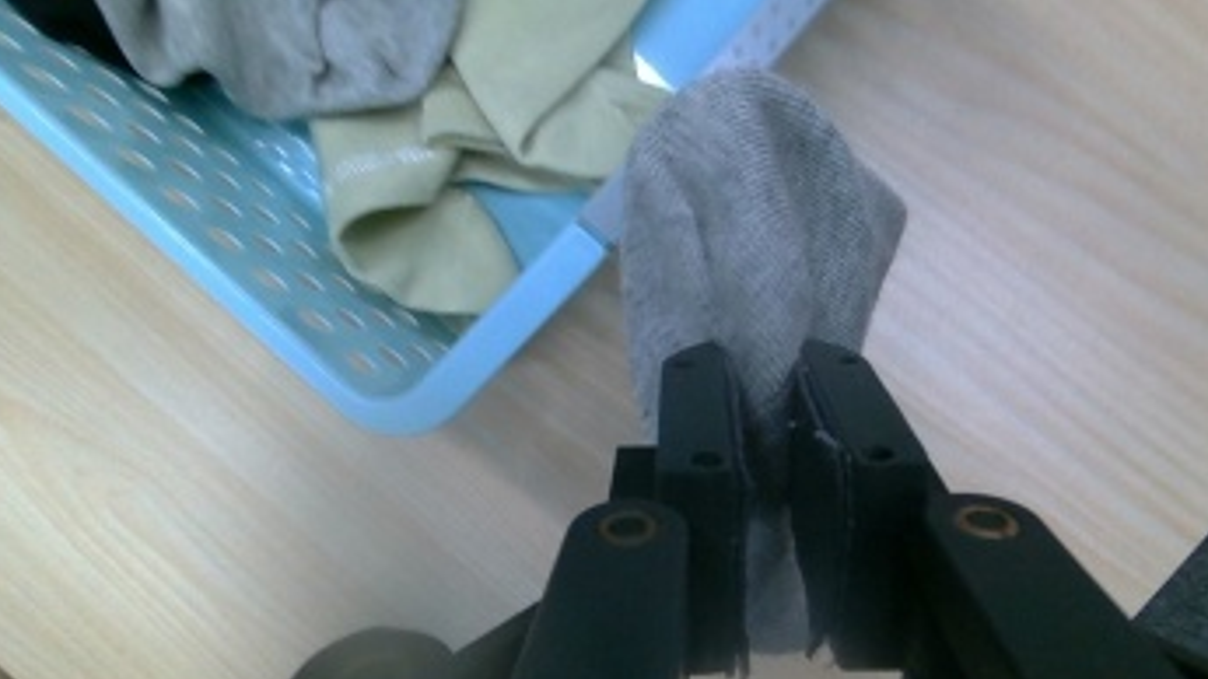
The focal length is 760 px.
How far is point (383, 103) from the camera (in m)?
0.23
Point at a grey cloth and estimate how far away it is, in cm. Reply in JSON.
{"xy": [313, 19], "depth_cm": 22.8}
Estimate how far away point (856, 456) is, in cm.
7.8
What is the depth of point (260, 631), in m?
0.26
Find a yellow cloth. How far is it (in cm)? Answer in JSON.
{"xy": [526, 120], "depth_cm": 22.3}
